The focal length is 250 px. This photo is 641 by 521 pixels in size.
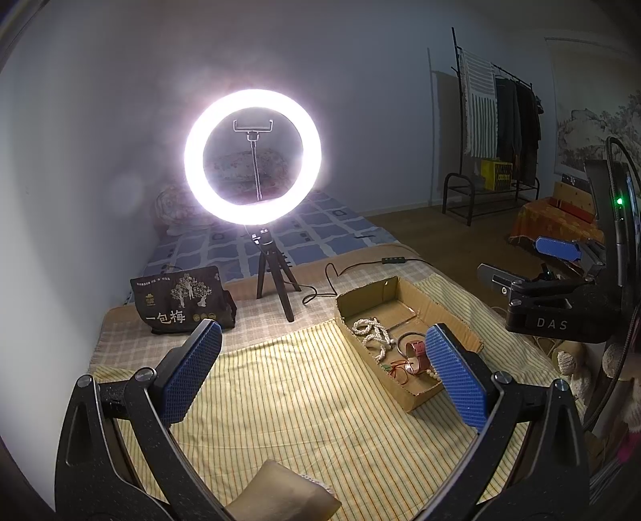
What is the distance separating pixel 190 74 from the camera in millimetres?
1140

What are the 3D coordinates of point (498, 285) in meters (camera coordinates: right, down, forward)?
(0.131, 0.024, 0.148)

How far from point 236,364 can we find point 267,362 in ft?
0.21

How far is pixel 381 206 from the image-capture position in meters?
2.08

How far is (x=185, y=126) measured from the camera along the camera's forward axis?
1296 millimetres

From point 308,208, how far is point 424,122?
1445 mm

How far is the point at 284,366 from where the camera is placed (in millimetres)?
413

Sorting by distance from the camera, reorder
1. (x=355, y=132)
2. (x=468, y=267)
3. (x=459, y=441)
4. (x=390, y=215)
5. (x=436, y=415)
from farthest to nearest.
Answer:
(x=390, y=215) > (x=355, y=132) > (x=468, y=267) > (x=436, y=415) > (x=459, y=441)

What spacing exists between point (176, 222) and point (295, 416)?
43.45 inches

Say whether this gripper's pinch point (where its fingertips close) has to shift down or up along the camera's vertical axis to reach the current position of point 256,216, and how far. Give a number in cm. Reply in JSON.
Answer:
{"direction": "up", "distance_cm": 10.5}

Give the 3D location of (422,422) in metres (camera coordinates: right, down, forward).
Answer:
(0.153, 0.255, 0.284)

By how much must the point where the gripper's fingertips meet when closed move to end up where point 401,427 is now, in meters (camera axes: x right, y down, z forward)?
(0.119, 0.223, 0.154)

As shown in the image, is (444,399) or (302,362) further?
(302,362)

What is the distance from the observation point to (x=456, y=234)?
1.64 metres

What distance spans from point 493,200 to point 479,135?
37.99 inches

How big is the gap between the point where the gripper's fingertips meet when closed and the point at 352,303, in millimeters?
389

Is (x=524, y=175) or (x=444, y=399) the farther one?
(x=524, y=175)

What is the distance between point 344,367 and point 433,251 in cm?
125.7

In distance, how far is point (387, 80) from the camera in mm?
1590

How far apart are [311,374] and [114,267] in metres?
0.74

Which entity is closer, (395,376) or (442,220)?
(395,376)

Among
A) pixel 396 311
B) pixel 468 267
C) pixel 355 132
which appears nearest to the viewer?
pixel 396 311

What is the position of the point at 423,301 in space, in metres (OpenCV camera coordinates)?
(0.210, 0.099, 0.469)

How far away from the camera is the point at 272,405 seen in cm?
33.8

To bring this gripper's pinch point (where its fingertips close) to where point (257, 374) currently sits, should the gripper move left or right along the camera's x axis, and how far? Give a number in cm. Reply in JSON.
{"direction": "left", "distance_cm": 11.3}

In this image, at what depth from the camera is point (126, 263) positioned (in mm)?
714

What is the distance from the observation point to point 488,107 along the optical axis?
4.927ft
